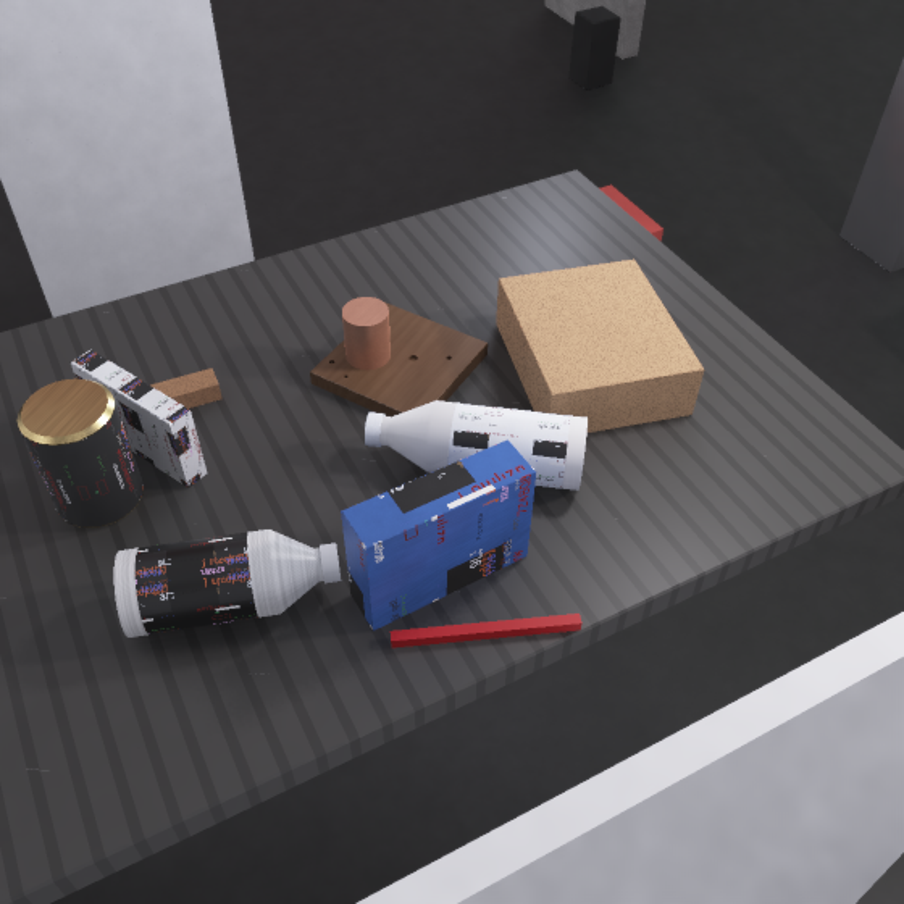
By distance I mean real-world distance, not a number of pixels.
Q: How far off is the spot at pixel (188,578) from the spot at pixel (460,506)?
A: roughly 207 mm
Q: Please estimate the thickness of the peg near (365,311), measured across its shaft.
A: roughly 44 mm
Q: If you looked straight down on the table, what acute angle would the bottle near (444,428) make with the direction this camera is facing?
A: roughly 82°
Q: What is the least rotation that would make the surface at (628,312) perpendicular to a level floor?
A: roughly 90°
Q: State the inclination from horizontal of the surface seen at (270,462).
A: roughly 0°
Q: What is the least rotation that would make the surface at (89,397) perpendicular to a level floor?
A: roughly 90°
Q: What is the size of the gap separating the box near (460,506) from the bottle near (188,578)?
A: roughly 6 mm
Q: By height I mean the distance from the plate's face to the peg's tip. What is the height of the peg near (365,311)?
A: roughly 54 mm
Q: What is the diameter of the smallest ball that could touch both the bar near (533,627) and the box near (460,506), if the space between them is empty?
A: roughly 12 mm
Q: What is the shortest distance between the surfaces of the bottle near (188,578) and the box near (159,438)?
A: roughly 96 mm
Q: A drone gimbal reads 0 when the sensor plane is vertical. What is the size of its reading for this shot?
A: roughly 47°
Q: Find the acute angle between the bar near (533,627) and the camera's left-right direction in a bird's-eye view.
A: roughly 7°
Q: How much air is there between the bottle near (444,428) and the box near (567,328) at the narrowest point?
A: roughly 10 mm
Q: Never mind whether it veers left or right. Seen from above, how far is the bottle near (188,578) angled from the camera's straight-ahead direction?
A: roughly 78°
